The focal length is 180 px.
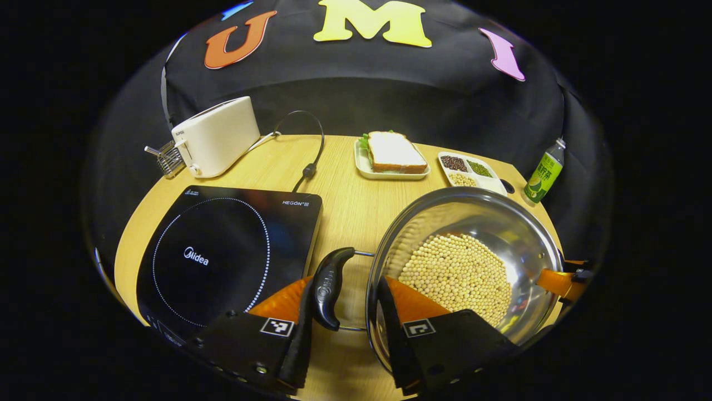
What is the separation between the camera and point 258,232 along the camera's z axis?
162 mm

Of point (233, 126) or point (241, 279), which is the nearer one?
point (241, 279)

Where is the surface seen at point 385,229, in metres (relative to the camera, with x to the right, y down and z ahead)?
(0.042, 0.040, 0.238)

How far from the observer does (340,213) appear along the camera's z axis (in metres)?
0.255

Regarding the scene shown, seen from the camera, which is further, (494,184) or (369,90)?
(369,90)

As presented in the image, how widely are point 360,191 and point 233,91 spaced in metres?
0.579

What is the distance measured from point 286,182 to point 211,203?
14.6 centimetres

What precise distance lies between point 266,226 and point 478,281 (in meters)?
0.252

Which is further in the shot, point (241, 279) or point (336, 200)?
point (336, 200)

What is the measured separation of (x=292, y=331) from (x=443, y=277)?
0.166m

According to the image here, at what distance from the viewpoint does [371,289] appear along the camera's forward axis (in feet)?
0.368

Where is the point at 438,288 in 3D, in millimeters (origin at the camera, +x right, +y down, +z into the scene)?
(89, 103, 154)

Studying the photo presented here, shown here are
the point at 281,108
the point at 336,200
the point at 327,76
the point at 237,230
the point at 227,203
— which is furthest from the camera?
the point at 281,108

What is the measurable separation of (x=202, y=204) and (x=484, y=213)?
38.4cm

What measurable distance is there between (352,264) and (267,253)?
99mm

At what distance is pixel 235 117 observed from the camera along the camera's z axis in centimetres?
29.4

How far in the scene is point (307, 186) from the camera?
0.974 feet

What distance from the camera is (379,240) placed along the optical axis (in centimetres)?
22.5

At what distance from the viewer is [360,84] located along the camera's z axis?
0.393m

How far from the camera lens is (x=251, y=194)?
7.87 inches

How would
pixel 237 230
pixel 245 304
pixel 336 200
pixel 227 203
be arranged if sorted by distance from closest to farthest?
1. pixel 245 304
2. pixel 237 230
3. pixel 227 203
4. pixel 336 200

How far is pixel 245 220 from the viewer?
0.170 meters

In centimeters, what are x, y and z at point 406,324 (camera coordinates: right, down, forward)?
(2.6, 6.8, 6.5)
